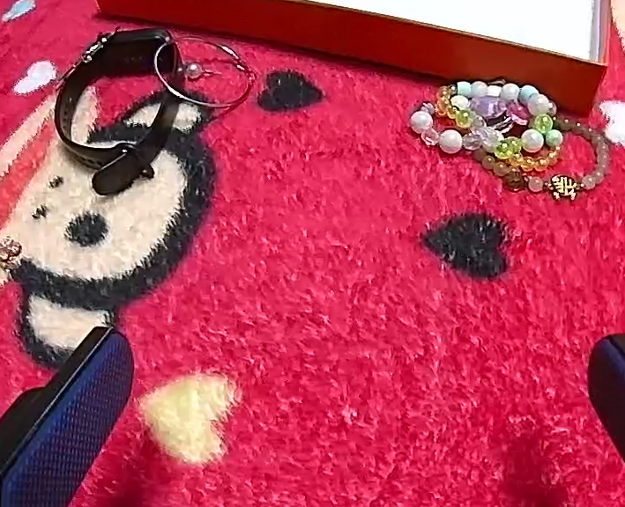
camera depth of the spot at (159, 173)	8.7 in
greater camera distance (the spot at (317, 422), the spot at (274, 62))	the spot at (274, 62)
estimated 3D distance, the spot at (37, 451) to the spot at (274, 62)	8.9 in
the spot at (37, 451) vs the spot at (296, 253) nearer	the spot at (37, 451)
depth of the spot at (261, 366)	6.7 in
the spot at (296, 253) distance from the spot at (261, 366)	1.7 in
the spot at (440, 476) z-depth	5.6 in
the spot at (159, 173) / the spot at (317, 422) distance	4.9 in
